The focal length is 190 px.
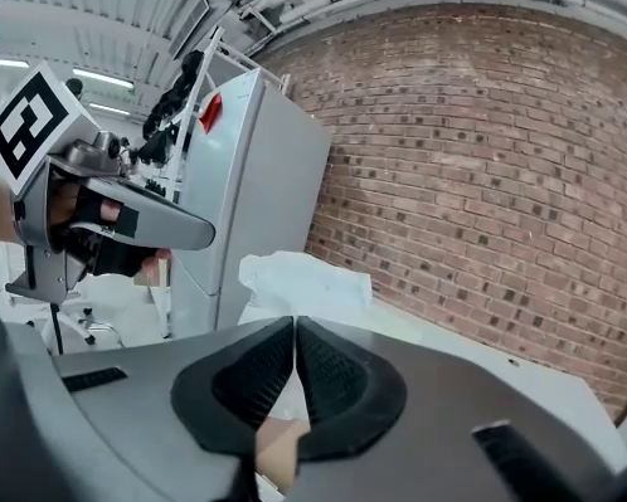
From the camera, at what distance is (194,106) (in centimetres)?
76.8

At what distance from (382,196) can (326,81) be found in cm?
90.8

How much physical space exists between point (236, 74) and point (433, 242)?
5.048ft

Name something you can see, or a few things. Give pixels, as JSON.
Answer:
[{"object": "white wad", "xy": [306, 279]}]

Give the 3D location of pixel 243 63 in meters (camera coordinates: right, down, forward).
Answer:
(-0.483, -1.348, 0.918)

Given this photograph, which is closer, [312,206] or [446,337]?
[446,337]

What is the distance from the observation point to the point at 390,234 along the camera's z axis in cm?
89.0

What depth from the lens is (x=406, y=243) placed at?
853 mm

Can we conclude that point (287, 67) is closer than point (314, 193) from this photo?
No

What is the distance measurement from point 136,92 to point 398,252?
17.341ft

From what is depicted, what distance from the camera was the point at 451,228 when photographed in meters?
0.74

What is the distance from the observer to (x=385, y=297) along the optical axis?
920mm

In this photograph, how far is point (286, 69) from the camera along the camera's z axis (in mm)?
1164

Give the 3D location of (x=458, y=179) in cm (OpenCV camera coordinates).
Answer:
(64.4, -28.9, 69.3)

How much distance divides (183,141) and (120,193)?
1042mm

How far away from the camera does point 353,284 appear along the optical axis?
5.12 inches

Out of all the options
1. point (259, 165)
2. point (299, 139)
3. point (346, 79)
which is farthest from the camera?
point (346, 79)

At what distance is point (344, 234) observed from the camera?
40.35 inches
